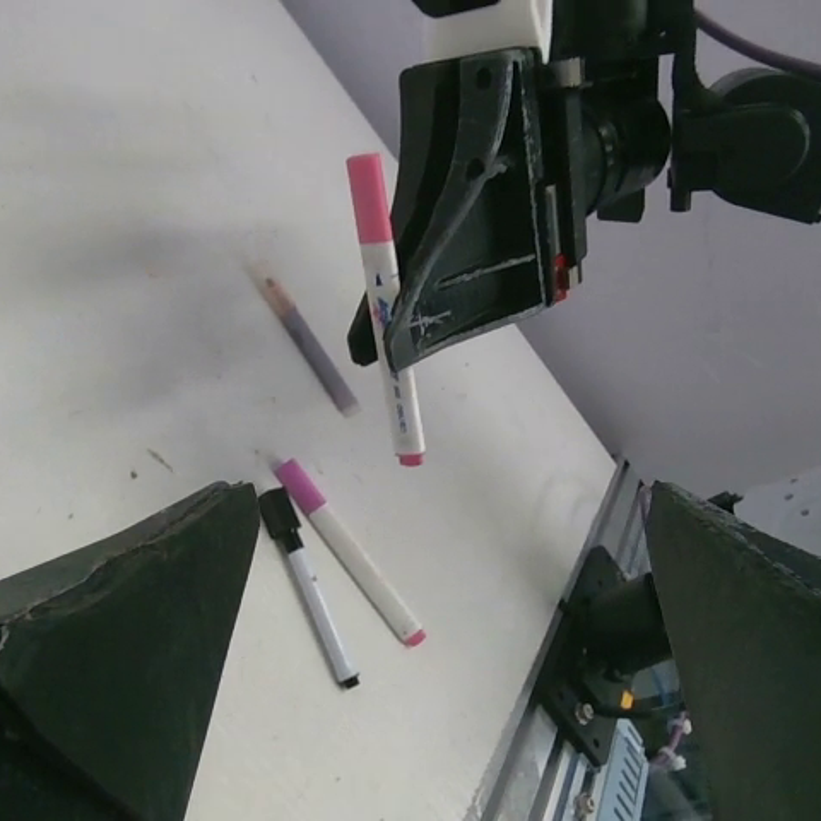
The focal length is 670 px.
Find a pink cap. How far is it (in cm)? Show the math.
Location: (365, 170)
Opposite edges: (362, 154), (377, 242)
Size in pixels = sqrt((377 - 362)^2 + (242 - 154)^2) = 89 px
Actual size ≈ 3.0 cm
Depth = focal length * actual size / size in pixels = 670 * 3.0 / 89 = 22.6 cm
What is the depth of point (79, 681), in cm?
8.2
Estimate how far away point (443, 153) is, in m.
0.269
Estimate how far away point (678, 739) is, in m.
0.526
